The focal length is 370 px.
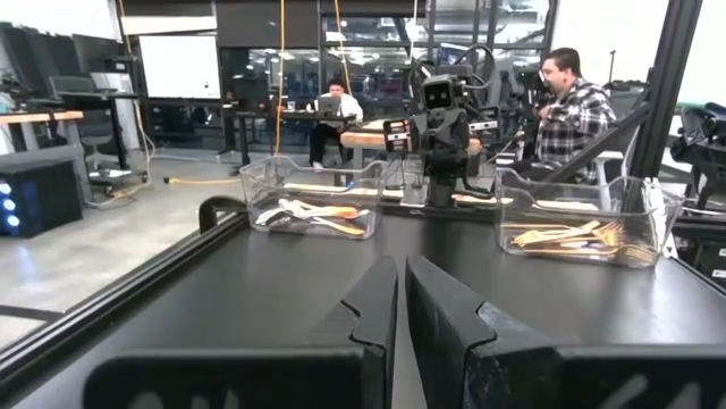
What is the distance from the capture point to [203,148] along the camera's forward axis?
15.953 ft

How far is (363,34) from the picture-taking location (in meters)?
4.031

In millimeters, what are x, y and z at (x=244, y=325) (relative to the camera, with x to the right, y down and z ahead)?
(-131, 125, 392)

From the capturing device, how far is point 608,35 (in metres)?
3.535

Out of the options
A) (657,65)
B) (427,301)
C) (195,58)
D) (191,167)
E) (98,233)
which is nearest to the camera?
(427,301)

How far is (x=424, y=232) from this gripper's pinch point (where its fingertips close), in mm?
558

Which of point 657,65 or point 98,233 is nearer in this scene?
point 657,65

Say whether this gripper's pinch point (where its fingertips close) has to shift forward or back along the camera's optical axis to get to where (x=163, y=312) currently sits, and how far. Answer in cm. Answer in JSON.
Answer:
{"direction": "forward", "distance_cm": 30.4}

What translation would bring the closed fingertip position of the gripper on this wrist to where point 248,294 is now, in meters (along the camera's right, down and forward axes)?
(-0.155, 0.088, 0.343)

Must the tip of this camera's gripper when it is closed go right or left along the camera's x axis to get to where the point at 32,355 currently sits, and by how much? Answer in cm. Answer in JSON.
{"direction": "left", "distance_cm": 31.2}

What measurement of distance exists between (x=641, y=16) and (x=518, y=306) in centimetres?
415.7

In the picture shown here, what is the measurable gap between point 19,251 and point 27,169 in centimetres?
58.1

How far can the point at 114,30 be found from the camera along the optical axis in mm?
4095

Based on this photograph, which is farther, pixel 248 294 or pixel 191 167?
pixel 191 167

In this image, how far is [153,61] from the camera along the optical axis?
3.800 meters

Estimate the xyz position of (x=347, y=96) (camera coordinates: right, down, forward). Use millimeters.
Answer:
(-196, -1156, 3790)

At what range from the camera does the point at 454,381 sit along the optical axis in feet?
0.214

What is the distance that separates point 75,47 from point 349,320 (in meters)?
4.288

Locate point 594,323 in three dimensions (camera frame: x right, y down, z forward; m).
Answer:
(0.254, 0.128, 0.406)

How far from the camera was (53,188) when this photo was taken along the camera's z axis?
9.062 ft

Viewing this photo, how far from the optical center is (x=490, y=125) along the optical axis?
566mm

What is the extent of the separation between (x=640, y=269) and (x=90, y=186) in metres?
4.128

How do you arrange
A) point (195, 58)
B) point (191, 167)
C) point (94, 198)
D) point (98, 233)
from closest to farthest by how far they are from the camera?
1. point (98, 233)
2. point (94, 198)
3. point (195, 58)
4. point (191, 167)

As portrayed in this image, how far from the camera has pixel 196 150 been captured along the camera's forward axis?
494.5cm

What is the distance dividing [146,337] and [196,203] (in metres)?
3.388

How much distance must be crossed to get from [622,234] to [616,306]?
0.533 feet
